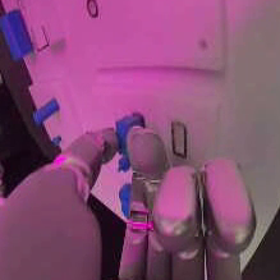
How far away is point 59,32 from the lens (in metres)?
0.159

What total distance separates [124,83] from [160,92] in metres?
0.035

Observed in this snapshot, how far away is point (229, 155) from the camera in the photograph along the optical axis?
0.347 feet

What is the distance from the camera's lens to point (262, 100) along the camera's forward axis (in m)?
0.080

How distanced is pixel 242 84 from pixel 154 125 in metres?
0.069

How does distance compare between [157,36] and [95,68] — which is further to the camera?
[95,68]

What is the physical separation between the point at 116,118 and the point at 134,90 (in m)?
0.037

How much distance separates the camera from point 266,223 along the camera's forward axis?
10.4 cm

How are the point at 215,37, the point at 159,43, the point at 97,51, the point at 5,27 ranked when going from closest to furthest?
the point at 215,37, the point at 159,43, the point at 97,51, the point at 5,27

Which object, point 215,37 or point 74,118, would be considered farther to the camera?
point 74,118

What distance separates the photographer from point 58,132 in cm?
28.9

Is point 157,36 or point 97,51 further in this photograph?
point 97,51

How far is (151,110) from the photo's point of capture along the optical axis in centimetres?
13.1

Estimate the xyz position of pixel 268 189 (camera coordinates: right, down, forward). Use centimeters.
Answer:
(8.5, 2.1, 9.5)

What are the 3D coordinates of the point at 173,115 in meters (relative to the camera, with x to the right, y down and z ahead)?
(0.023, -0.014, 0.120)

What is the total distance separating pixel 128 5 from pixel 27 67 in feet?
0.923

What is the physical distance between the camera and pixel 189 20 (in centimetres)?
8.2

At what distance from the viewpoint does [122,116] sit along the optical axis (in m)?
0.158

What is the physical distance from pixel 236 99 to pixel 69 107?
19.6cm

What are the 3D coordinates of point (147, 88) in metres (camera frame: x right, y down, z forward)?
(0.006, -0.030, 0.127)

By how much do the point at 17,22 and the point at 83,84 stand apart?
14.4 centimetres

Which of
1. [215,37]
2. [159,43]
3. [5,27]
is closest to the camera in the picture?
[215,37]

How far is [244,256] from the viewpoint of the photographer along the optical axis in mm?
132
